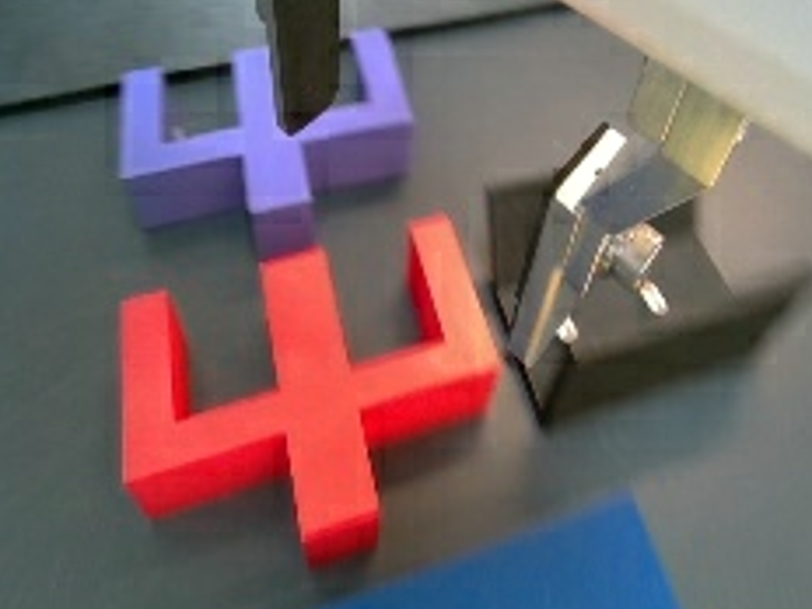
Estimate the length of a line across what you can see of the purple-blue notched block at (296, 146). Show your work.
True span: about 15.2 cm
Edge pixels: (124, 179), (410, 125)
Span in the image = sqrt((410 - 124)^2 + (179 - 125)^2) = 291 px
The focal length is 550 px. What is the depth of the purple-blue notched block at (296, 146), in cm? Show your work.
Depth = focal length * true span / span in the image = 550 * 15.2 / 291 = 28.7 cm
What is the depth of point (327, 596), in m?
0.220
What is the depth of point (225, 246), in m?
0.298
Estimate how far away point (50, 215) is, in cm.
30.7
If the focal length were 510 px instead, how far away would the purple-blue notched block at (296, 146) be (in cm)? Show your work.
Depth = focal length * true span / span in the image = 510 * 15.2 / 291 = 26.6 cm
